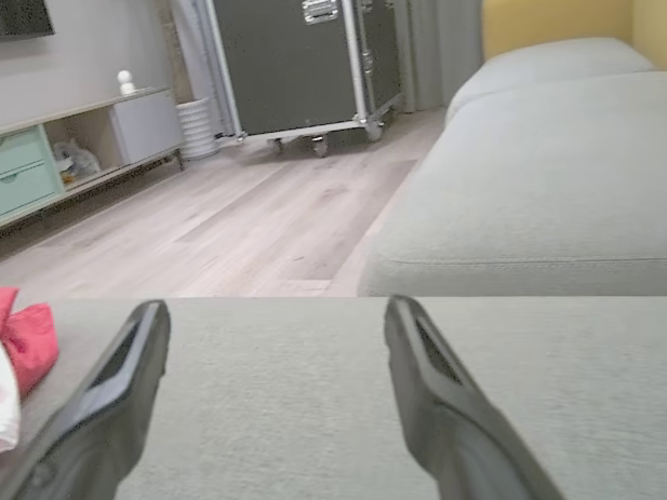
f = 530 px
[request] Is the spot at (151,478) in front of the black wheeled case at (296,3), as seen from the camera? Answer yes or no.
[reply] yes
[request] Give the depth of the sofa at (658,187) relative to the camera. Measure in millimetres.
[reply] Looks like 619 millimetres.
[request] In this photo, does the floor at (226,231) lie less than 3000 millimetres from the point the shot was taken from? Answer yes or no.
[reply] yes
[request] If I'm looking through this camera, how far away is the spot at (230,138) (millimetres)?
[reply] I'd say 3673 millimetres.
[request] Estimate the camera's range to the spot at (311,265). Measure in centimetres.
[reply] 149.2 centimetres.
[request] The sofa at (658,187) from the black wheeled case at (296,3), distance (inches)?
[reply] I get 87.3 inches.
